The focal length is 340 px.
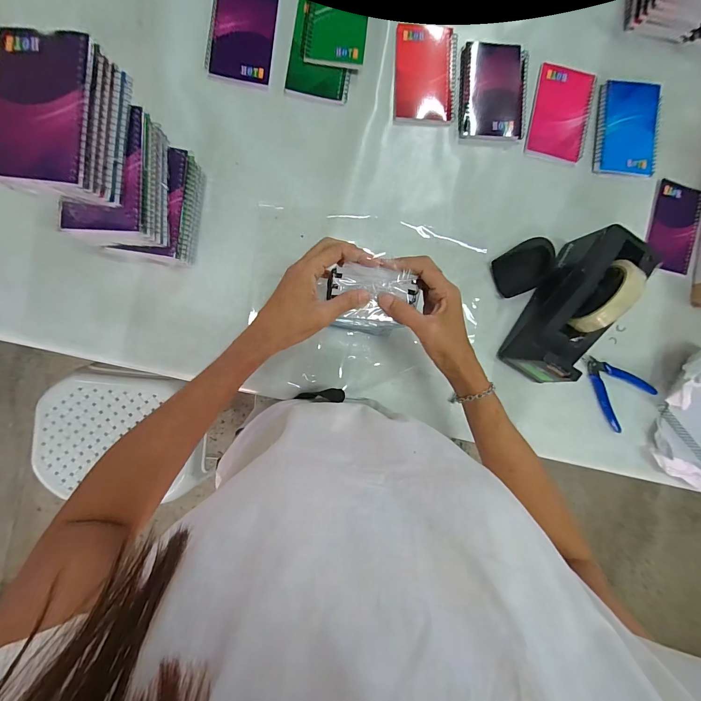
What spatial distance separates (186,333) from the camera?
47.7 cm

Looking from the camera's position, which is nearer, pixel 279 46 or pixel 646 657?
pixel 646 657

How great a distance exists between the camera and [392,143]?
19.75 inches

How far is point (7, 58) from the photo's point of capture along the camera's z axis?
0.32m

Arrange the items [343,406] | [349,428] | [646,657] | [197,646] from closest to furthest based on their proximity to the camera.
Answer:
[197,646] → [646,657] → [349,428] → [343,406]

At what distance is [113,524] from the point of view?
0.996ft

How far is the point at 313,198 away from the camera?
1.619ft

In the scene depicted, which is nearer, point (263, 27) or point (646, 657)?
point (646, 657)

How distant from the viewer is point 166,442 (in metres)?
0.31

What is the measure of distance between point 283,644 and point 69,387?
0.80 m

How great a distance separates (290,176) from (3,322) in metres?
0.43

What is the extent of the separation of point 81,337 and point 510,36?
77.3 centimetres

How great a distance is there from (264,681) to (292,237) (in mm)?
463

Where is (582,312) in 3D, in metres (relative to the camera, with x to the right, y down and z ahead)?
(0.293, -0.048, 0.434)

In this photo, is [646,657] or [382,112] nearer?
[646,657]

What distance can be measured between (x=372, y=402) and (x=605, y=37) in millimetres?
684

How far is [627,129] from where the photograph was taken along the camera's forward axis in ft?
1.71

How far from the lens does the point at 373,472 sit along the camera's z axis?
248 mm

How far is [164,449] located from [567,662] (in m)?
0.31

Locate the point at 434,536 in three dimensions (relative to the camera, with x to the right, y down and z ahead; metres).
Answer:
(0.050, 0.109, 0.202)

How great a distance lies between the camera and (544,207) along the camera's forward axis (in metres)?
0.52

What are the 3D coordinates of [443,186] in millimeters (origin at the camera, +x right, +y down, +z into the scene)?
(139, -245, 514)

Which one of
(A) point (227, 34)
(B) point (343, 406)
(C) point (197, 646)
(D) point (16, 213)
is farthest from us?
(A) point (227, 34)
